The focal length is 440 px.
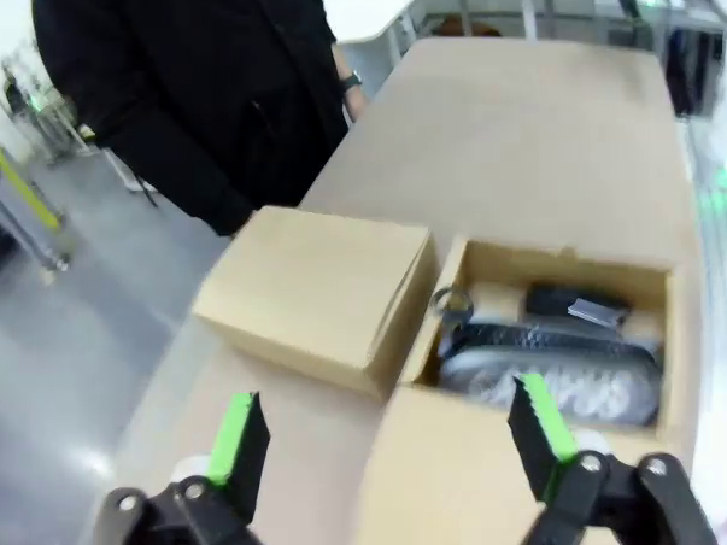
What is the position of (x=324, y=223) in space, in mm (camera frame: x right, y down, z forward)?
(-46, -58, 519)

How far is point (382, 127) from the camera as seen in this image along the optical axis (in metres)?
0.774

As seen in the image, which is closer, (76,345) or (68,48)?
(68,48)

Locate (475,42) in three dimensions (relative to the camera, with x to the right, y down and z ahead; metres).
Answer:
(0.264, -0.545, 0.916)

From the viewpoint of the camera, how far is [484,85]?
2.575ft

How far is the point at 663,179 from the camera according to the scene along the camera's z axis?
53.1cm

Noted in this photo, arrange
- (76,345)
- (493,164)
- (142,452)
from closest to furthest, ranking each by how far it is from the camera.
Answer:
1. (493,164)
2. (142,452)
3. (76,345)

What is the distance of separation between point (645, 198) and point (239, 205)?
1.969 ft

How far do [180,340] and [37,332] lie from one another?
121.4cm

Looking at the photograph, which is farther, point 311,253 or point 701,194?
point 701,194

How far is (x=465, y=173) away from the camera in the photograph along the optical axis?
0.640 metres

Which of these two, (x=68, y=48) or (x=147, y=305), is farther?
(x=147, y=305)

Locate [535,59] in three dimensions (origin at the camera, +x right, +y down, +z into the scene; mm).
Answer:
(366, -456, 809)

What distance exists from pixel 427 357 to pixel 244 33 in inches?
21.25

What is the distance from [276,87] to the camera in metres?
0.660

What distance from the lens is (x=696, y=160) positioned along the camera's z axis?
0.677 metres

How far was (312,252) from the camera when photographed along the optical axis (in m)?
0.494

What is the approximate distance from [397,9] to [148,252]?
1.591 m

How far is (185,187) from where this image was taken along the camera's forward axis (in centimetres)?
59.1

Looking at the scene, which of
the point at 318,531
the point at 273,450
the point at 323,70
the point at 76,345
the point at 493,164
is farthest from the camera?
the point at 76,345

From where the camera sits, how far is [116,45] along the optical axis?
1.515 feet

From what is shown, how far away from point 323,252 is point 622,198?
0.416m
